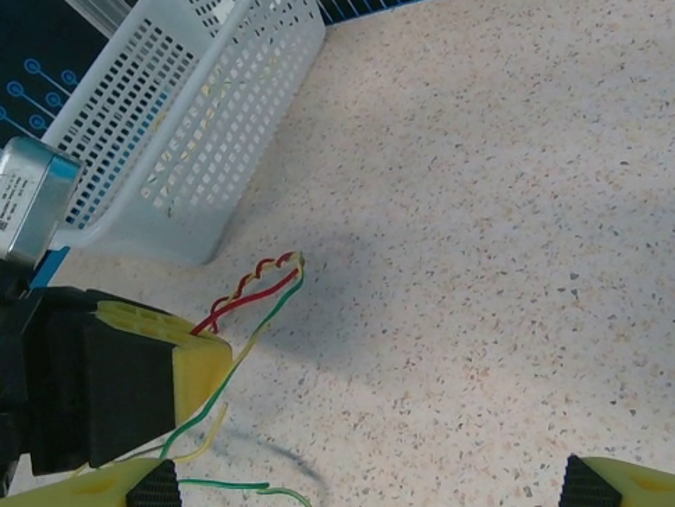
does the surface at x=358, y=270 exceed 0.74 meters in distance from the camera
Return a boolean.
False
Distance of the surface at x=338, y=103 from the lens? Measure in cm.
47.8 centimeters.
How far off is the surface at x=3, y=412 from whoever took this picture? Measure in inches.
7.2 inches.
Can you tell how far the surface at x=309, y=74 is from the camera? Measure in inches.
21.1 inches.
